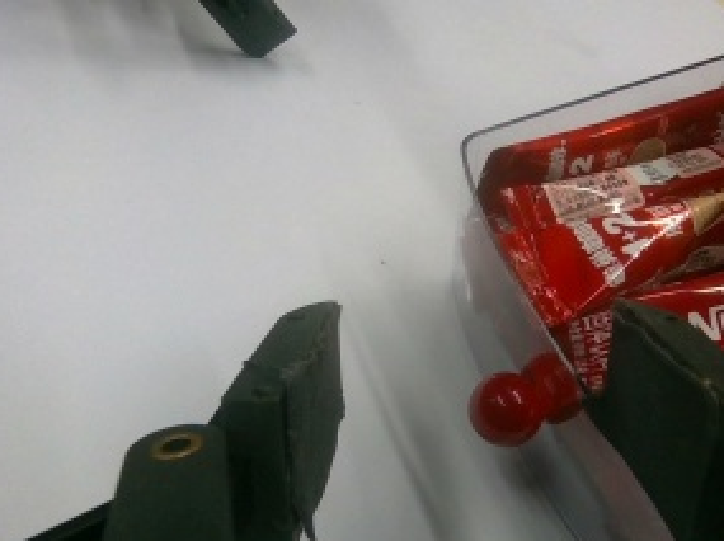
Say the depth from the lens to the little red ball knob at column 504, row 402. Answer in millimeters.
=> 107 mm
